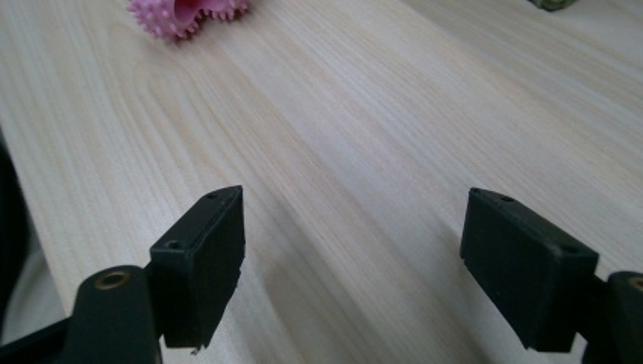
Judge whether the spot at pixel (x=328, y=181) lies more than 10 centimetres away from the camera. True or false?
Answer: true
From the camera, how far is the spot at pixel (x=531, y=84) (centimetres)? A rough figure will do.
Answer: about 13 centimetres
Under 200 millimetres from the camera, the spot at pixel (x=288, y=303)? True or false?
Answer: true
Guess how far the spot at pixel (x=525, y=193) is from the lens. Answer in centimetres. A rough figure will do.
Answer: about 12 centimetres
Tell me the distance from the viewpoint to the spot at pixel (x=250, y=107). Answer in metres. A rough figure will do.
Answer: about 0.14 metres
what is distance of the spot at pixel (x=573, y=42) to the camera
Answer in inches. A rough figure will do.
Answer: about 5 inches
